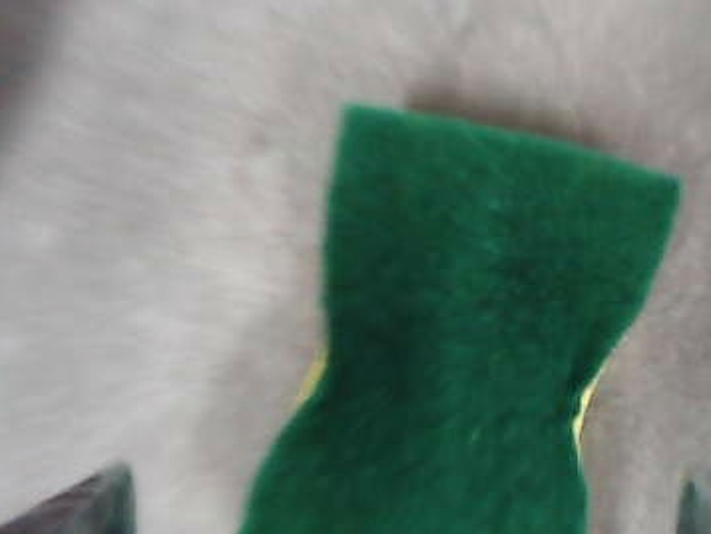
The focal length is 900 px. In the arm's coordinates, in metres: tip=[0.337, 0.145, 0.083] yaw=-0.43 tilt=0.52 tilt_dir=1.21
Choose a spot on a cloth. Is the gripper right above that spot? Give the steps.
Cloth: pixel (465, 389)
Where the gripper would land: (412, 480)
Offset right in the image ≈ 0.009 m
Offset up in the image ≈ 0.016 m
Image right, in the arm's axes = (cos(yaw), sin(yaw)) = (cos(-0.43), sin(-0.43)) = (0.909, -0.417)
Image up, in the arm's axes = (-sin(yaw), cos(yaw)) = (0.417, 0.909)
Move = offset right × image right + offset up × image up = 0.009 × (0.909, -0.417) + 0.016 × (0.417, 0.909) = (0.015, 0.011) m
New position = tip + move = (0.337, 0.145) + (0.015, 0.011) = (0.352, 0.156) m
Distance to move = √(0.015² + 0.011²) = 0.019 m
Lined up (within 0.02 m)? 0.019 < 0.02, so yes
